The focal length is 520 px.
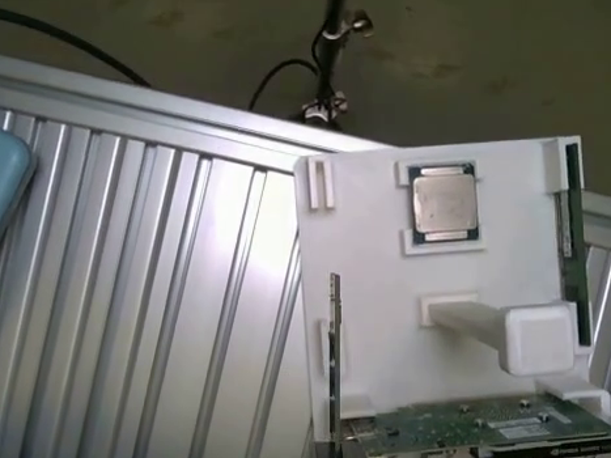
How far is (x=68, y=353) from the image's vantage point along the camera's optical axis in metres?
0.355

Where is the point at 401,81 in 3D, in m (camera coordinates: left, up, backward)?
(-0.230, 0.353, -1.271)

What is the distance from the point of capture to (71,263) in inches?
14.28

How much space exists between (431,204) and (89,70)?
1142 millimetres

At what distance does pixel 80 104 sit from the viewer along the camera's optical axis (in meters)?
0.371

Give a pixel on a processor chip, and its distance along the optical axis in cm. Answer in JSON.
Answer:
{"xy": [445, 202], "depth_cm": 34.9}

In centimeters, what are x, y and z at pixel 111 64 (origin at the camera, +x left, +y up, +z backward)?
(18.1, 15.3, -48.8)

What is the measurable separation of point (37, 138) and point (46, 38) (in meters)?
1.057

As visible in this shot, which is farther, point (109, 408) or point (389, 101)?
point (389, 101)

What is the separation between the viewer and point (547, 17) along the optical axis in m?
1.300

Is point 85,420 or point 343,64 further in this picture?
point 343,64

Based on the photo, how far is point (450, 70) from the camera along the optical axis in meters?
1.279

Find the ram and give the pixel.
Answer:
(336,346)

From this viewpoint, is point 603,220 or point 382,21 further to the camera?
point 382,21

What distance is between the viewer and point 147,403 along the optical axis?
1.166ft

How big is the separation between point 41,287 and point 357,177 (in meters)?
0.236

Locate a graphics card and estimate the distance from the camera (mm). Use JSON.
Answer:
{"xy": [471, 429], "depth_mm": 301}

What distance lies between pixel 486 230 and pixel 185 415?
24.9 cm

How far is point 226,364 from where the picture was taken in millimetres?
361

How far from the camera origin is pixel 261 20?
1275 millimetres

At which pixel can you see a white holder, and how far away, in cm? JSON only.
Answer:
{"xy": [510, 221], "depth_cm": 36.2}
